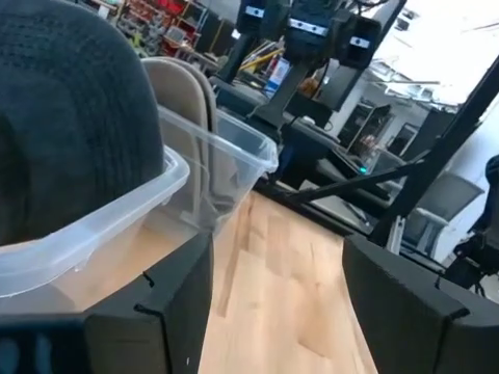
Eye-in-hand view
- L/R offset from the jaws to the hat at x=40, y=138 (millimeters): left 119
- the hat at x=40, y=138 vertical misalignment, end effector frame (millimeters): up 22
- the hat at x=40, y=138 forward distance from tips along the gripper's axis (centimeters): 7.2
